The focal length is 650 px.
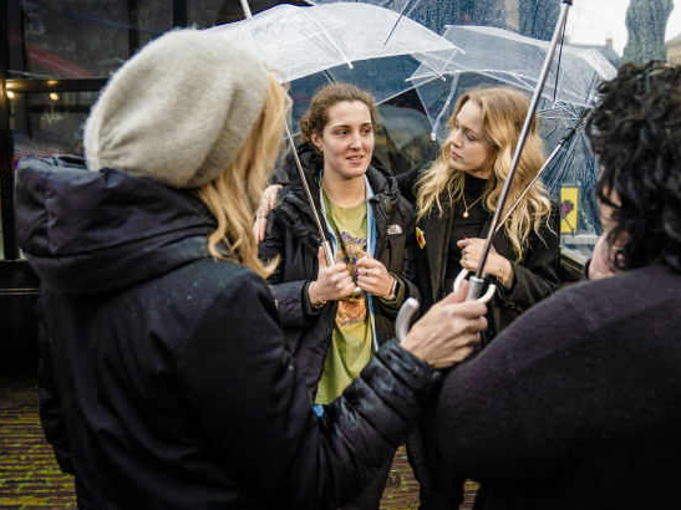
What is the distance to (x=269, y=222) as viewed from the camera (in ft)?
8.70

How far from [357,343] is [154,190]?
1.49 meters

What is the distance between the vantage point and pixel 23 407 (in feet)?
16.9

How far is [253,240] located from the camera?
4.48 ft

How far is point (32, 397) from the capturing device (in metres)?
5.36

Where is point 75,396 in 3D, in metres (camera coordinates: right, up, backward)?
(-0.50, -0.27, -1.27)

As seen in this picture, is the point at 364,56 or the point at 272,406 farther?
the point at 364,56

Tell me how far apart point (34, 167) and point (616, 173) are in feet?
3.34

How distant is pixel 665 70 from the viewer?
1.09 meters

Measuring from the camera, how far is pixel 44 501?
371 centimetres

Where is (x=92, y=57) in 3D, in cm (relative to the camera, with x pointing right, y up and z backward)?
(-208, 166, -560)

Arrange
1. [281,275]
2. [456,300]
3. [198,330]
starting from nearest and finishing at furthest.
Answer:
[198,330] < [456,300] < [281,275]

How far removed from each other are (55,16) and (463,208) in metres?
4.45

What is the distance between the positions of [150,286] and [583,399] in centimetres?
76

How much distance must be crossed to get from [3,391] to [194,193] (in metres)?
5.06

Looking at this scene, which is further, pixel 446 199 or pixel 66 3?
pixel 66 3

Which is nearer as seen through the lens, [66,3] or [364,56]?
[364,56]

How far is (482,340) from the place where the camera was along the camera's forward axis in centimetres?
257

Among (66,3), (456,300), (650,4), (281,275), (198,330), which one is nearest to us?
(198,330)

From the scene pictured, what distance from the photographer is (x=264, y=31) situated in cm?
287

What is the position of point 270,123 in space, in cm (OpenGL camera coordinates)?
(-14, 26, -132)

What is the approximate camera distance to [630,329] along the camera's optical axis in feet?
3.08

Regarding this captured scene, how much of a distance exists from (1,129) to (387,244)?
4.26 m
